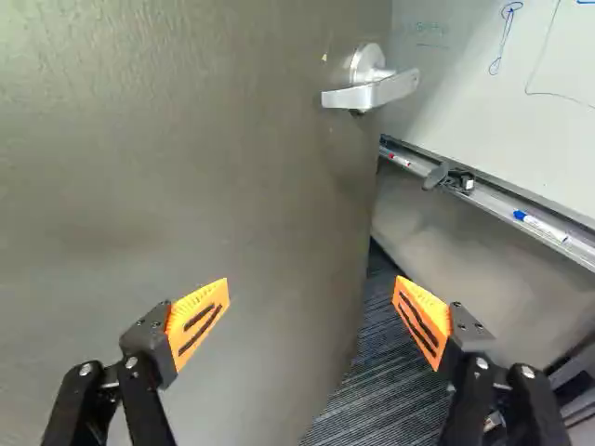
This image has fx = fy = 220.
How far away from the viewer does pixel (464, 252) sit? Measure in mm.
902 millimeters
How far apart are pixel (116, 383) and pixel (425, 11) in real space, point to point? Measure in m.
1.069 meters
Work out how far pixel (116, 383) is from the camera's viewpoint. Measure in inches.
3.9 inches
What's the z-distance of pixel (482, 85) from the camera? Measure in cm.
58.7 centimeters
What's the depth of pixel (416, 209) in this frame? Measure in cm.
111.0 centimeters
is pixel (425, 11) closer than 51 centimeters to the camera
No
